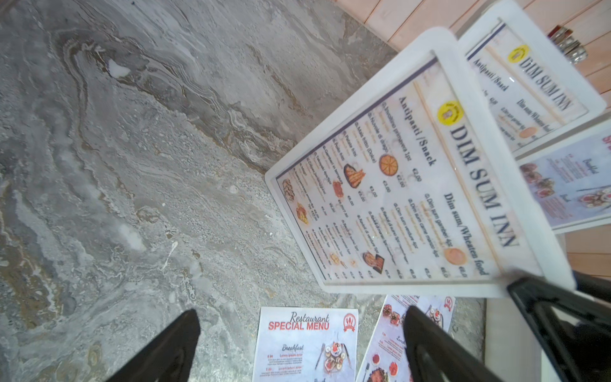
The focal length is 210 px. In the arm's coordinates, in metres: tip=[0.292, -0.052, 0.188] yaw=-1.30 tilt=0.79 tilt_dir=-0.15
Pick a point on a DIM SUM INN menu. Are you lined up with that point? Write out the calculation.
DIM SUM INN menu: pixel (396, 185)
Spot straight below the gripper: (244, 275)
Gap right in the picture ≈ 0.093 m
Gap up in the picture ≈ 0.074 m
Picture right, in the arm's axes = (cos(yaw), sin(yaw)) = (cos(-1.30), sin(-1.30)) = (0.267, -0.964)
Picture up, in the arm's axes = (-sin(yaw), cos(yaw)) = (0.964, 0.267)
Move = gap right × picture right + gap up × picture up = 0.093 × (0.267, -0.964) + 0.074 × (0.964, 0.267) = (0.096, -0.070) m
New position = tip + move = (0.292, -0.052) + (0.096, -0.070) = (0.388, -0.122) m
Length of the move = √(0.096² + (-0.070)²) = 0.119 m
Lined up (within 0.02 m)? 0.119 ≥ 0.02, so no
